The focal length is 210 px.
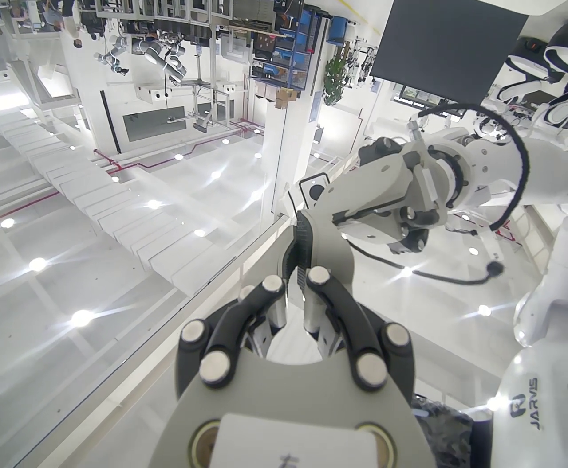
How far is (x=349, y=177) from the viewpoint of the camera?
14.2 centimetres

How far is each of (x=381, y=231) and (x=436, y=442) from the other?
1.672 ft

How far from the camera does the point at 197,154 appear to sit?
16.922ft

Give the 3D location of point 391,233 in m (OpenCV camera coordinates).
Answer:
(0.065, 0.007, 0.144)

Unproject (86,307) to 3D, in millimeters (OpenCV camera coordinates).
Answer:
(-2916, 1187, 2639)

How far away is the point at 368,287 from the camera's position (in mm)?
3893

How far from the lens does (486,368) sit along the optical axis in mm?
3238

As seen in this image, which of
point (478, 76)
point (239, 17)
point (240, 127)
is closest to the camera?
point (478, 76)

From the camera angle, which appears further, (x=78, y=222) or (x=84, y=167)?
(x=84, y=167)

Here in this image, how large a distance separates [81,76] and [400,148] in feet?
18.175

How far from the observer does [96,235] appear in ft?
10.826

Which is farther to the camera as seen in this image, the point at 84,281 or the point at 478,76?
the point at 84,281

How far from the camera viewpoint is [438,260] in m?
4.443

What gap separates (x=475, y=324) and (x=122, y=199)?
6.672 metres

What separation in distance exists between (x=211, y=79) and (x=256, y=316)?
19.108 feet

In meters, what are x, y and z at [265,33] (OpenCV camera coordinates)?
(-0.503, -3.065, 3.294)

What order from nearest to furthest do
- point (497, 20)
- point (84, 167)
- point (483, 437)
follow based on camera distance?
1. point (483, 437)
2. point (497, 20)
3. point (84, 167)

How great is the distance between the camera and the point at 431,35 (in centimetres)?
120.2

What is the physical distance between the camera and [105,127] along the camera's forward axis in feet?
13.149

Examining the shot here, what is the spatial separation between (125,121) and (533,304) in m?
6.013

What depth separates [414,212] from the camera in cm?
14.7

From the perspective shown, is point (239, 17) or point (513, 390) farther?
point (239, 17)

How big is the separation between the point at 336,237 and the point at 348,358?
5.4 centimetres
